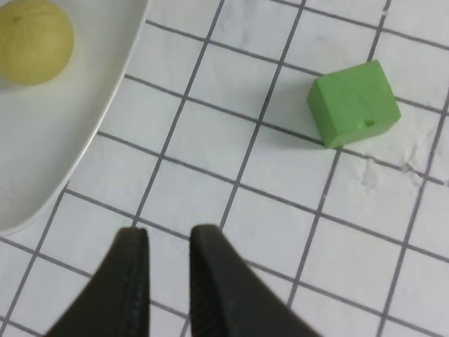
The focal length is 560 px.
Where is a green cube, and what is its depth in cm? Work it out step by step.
Pixel: (351, 97)
Endpoints: (341, 70), (364, 138)
Span in the image = √((364 - 341)² + (138 - 70)²) = 72 px
Physical span ≈ 4.0 cm
Distance = focal length · physical span / span in the image = 560 · 4.0 / 72 = 31.1 cm
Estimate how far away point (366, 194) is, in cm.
32.3
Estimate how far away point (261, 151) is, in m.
0.338
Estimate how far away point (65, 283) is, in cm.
33.0
